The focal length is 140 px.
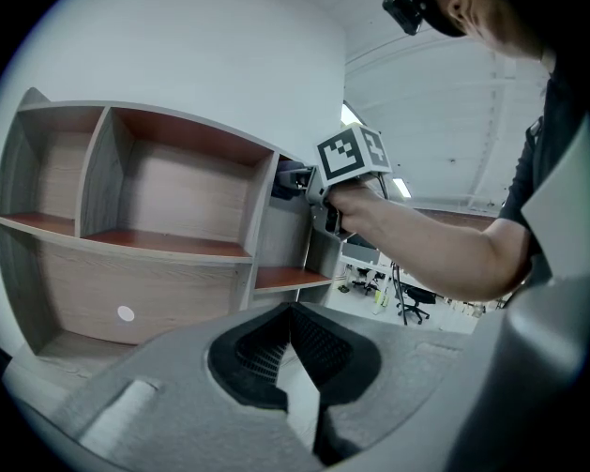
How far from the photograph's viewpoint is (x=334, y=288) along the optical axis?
112.16 inches

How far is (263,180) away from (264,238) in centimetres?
19.1

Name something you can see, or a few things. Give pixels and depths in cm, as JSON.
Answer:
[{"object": "shelf", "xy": [173, 240], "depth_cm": 22.8}]

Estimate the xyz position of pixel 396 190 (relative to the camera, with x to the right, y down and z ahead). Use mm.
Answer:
(3178, -1397, 3798)

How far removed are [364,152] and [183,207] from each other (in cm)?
35.9

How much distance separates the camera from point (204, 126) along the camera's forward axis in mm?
167

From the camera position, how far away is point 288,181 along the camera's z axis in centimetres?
24.3

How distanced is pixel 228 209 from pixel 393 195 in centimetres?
549.1

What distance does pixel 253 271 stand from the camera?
257 mm

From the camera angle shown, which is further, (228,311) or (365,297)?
(365,297)

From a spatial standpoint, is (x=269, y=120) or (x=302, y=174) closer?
(x=302, y=174)

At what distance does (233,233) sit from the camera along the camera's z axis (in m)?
0.343

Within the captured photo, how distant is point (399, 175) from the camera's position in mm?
2979

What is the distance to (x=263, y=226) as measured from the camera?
0.837 ft

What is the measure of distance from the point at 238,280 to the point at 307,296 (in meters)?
0.275

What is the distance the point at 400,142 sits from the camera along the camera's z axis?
185.1 centimetres

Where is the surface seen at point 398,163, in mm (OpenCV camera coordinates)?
(2251, -1559, 2494)
